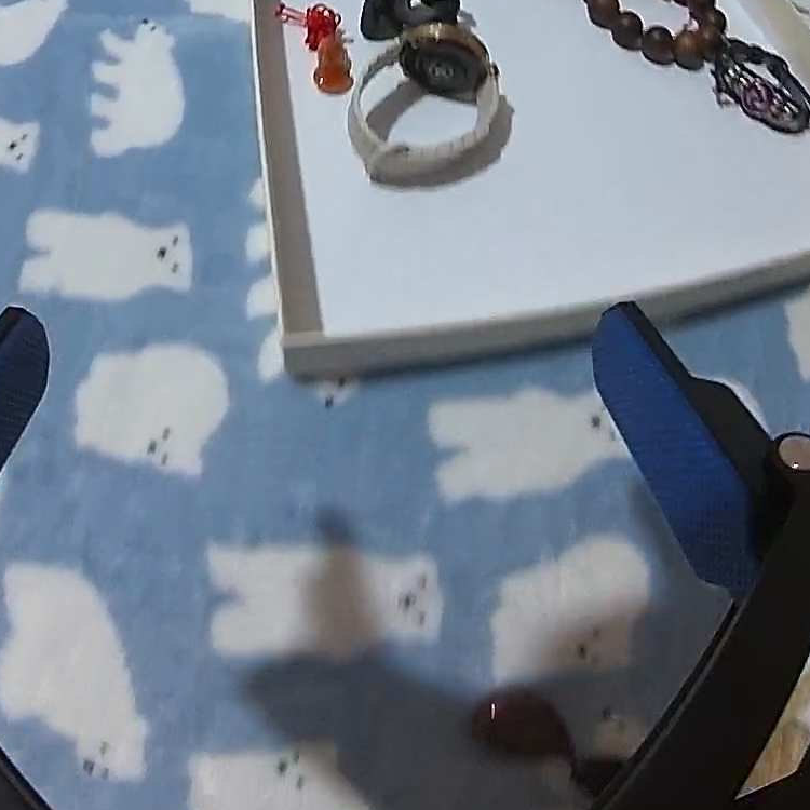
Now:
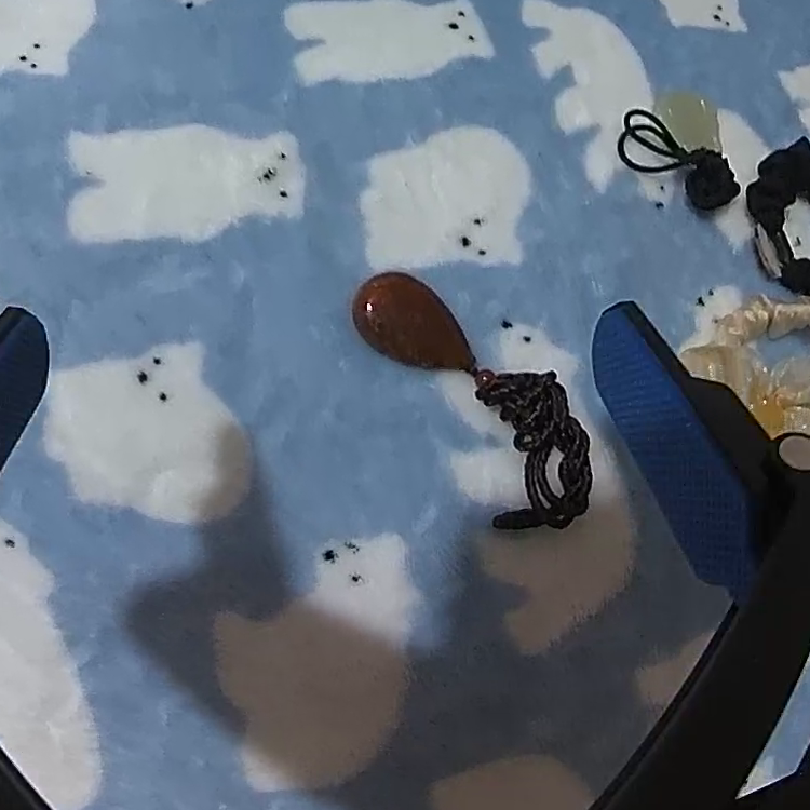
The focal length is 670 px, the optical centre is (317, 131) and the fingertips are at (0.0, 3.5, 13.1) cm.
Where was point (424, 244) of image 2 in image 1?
[546, 657]
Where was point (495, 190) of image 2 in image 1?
[616, 601]
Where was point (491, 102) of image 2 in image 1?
[624, 509]
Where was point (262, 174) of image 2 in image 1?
[403, 599]
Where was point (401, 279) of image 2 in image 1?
[522, 694]
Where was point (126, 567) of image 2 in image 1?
out of view
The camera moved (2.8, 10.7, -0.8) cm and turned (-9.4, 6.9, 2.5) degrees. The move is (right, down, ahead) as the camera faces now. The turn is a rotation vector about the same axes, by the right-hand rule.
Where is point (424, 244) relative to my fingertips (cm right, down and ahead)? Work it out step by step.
Same point in image 1: (546, 657)
Lens distortion: too large to triangulate
Depth by eye ≈ 20.3 cm
Right of the camera = (x - centre x) * depth / focal length = (424 - 317) * 20.3 / 670 = 3.2 cm
Down from the camera = (y - centre y) * depth / focal length = (244 - 131) * 20.3 / 670 = 3.4 cm
From the fingertips = (right, down, depth) - fingertips = (3.2, 3.4, 20.3) - (0.0, 3.5, 13.1) = (3.2, -0.1, 7.2) cm
Would the fingertips close on that exact spot? no
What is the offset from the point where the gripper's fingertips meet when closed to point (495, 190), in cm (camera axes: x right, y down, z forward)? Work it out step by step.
Same point in image 1: (616, 601)
Lens distortion: too large to triangulate
Depth by eye ≈ 21.5 cm
Right of the camera ≈ 5.9 cm
Down from the camera ≈ 2.0 cm
From the fingertips = (right, down, depth) - fingertips = (5.9, 2.0, 21.5) - (0.0, 3.5, 13.1) = (5.9, -1.5, 8.4) cm
Would the fingertips close on that exact spot? no
